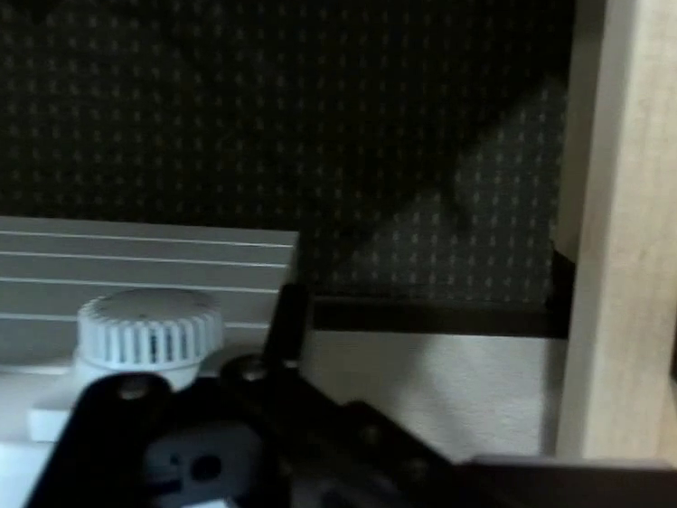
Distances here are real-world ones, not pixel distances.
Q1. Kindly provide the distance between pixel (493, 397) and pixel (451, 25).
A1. Around 492 mm.

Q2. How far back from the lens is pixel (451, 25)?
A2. Around 814 mm.

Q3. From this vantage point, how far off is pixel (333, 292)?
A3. Around 898 mm.

